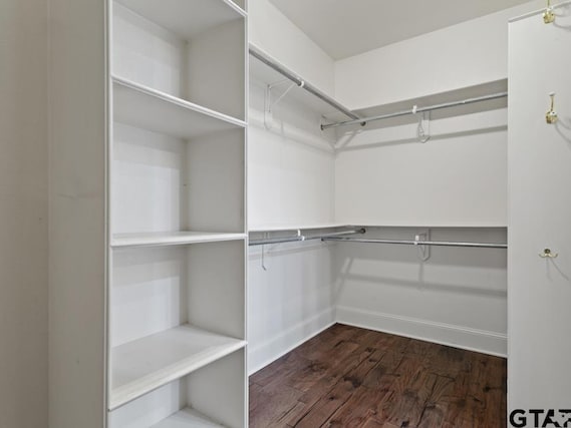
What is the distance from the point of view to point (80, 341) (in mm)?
904

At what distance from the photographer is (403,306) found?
2814mm

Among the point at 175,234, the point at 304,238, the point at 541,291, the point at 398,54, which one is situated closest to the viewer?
the point at 175,234

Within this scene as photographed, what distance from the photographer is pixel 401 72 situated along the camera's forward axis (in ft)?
9.14

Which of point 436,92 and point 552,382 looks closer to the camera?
point 552,382

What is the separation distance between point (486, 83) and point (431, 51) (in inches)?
23.1

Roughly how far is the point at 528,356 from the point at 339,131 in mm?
2342

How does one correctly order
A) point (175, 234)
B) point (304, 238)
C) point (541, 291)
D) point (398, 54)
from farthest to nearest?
point (398, 54) → point (304, 238) → point (541, 291) → point (175, 234)

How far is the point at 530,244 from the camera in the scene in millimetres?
1520

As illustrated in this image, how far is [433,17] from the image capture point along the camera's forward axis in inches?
96.6

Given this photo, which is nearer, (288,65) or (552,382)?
(552,382)

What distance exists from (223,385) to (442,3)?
2809 millimetres

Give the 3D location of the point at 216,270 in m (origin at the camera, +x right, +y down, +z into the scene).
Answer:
(-0.29, 0.23, 1.32)

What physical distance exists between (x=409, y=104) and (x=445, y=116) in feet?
1.03

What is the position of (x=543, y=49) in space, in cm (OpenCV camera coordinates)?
(124, -79, 151)

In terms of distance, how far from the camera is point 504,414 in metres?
1.69

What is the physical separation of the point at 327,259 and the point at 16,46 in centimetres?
263

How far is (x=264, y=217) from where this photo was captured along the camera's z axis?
2285 mm

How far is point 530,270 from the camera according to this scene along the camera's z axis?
4.97 feet

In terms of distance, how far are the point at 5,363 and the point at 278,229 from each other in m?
1.38

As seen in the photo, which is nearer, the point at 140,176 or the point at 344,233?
the point at 140,176

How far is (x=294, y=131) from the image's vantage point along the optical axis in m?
2.61

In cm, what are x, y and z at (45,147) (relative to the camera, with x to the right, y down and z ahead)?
(-76, -21, 101)
